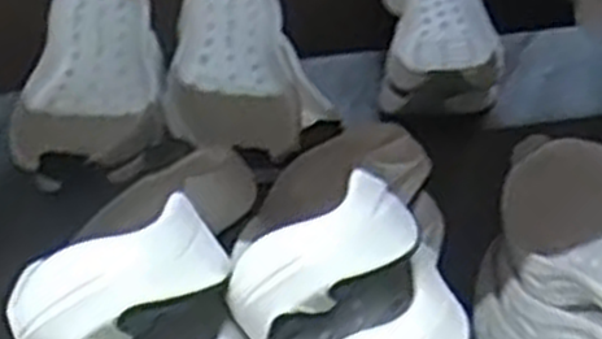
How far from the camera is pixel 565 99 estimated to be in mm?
923

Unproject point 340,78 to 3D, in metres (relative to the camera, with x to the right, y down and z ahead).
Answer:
(0.039, -0.090, 1.011)

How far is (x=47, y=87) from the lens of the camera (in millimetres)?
912

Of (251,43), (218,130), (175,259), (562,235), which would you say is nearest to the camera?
(175,259)

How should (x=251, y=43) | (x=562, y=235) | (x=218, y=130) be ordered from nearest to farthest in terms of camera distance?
(x=562, y=235) < (x=218, y=130) < (x=251, y=43)

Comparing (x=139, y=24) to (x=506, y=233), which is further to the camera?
(x=139, y=24)

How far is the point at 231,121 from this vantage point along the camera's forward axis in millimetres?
839

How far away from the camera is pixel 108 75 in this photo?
93.1 centimetres

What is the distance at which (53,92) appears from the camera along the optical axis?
90.1 cm

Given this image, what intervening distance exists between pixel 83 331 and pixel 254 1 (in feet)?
2.086

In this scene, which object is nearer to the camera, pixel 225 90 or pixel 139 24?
pixel 225 90

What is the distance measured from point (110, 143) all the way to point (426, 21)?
0.329 metres

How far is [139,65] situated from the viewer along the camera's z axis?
0.943 m

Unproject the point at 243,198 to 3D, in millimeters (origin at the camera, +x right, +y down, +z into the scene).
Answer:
(-34, 17, 611)

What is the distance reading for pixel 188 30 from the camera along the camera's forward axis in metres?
0.972

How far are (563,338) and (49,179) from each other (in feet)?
1.455

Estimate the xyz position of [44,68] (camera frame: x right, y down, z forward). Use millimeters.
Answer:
(-229, -92, 946)

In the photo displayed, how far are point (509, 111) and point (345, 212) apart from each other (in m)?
0.535

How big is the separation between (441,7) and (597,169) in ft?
1.323

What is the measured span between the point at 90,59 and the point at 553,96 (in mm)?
426

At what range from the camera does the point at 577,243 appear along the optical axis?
2.039 feet

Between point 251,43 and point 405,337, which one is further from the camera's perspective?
point 251,43

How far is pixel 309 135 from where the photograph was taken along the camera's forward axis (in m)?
0.735
